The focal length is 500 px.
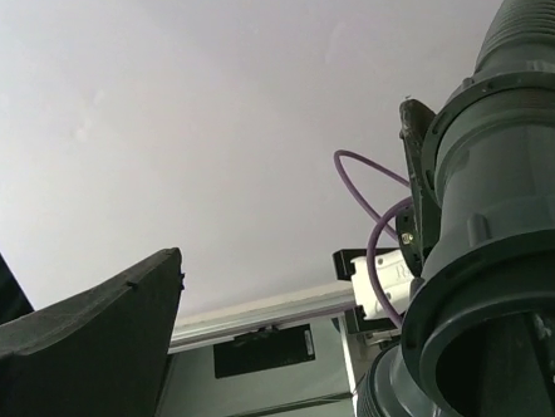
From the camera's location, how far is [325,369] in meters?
3.19

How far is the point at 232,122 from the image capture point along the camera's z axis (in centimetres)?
74.0

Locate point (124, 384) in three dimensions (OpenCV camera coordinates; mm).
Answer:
(-33, 38, 110)

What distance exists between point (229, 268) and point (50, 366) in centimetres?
78.7

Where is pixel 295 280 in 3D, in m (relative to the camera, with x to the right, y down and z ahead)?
(0.033, 0.125, 0.865)

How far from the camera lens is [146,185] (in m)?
0.80

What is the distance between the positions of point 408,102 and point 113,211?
0.73 m

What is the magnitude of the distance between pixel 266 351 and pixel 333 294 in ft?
0.72

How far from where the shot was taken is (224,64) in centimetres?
70.2

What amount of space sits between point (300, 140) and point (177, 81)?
0.647 ft

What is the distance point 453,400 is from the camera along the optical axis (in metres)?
0.12

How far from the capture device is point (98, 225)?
0.84 m

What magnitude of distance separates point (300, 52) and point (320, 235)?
0.30 m

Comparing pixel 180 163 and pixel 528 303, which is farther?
pixel 180 163

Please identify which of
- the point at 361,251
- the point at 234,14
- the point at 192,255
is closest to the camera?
the point at 361,251

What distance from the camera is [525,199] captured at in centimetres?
10.9

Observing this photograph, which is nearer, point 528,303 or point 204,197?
point 528,303

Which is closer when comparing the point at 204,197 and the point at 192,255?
the point at 204,197

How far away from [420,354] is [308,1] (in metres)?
0.62

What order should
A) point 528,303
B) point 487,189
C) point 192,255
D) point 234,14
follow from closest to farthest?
1. point 528,303
2. point 487,189
3. point 234,14
4. point 192,255

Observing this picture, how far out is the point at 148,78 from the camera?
720 millimetres

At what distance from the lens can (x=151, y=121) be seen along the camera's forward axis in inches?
29.52

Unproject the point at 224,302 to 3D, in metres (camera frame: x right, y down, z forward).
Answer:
(-0.094, 0.167, 0.898)
